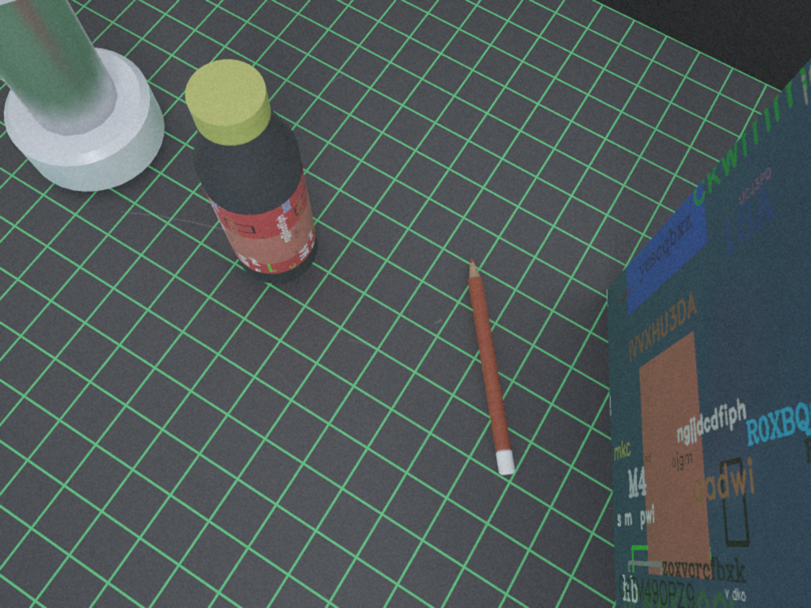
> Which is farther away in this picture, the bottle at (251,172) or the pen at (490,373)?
The pen.
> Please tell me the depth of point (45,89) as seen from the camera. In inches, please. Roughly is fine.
13 in.
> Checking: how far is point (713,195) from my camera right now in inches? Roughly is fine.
10 in.
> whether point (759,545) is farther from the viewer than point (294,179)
No.
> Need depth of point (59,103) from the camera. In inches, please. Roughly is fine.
13 in.
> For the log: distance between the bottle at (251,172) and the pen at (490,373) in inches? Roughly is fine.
6 in.
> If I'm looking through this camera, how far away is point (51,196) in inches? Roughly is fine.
15 in.
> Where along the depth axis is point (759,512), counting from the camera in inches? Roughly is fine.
8 in.
